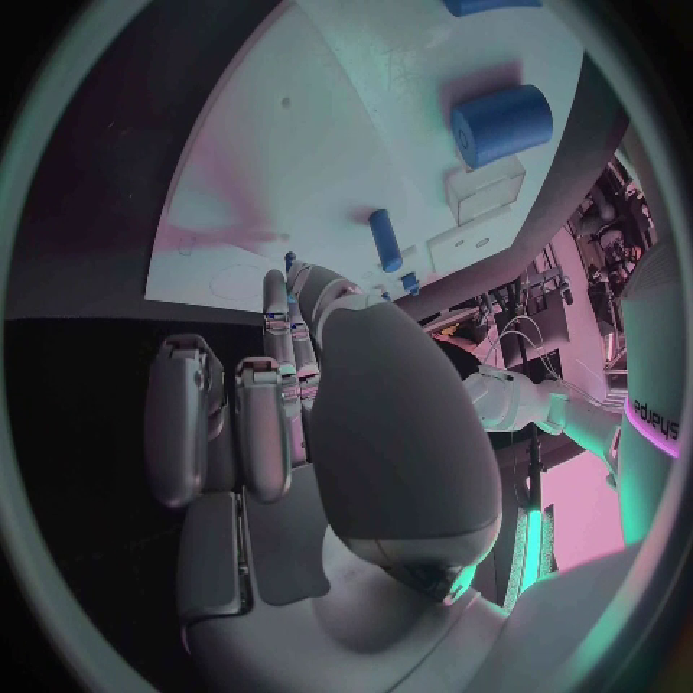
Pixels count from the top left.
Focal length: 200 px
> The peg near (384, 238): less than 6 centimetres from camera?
no
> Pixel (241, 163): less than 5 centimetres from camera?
no
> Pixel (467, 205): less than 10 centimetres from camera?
no
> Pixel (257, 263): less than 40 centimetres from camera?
yes
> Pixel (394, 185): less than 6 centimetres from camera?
no
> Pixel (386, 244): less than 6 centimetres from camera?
no
